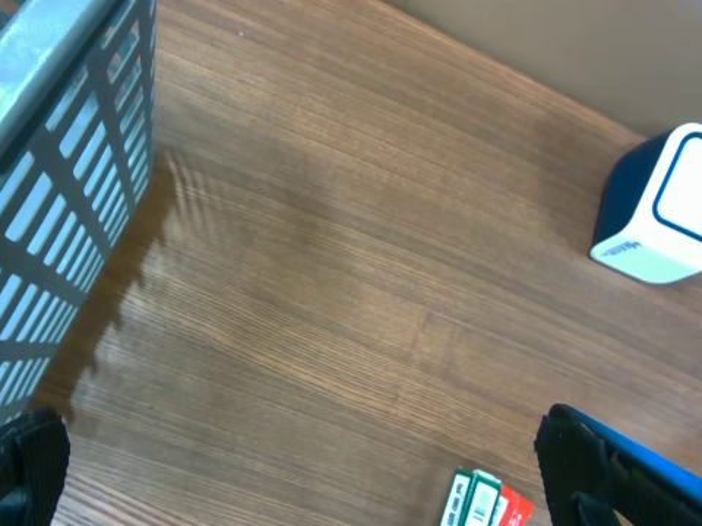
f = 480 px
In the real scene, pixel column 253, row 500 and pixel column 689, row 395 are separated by 41.3 centimetres, point to point.
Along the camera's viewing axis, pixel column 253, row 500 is 35.2 centimetres out.
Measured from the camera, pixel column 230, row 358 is 37.0 centimetres away.
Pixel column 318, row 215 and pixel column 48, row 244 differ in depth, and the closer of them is pixel column 48, row 244.
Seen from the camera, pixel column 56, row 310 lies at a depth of 25.9 centimetres.
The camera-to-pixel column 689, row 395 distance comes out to 47.6 centimetres.
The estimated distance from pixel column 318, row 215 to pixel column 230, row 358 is 14.4 centimetres.
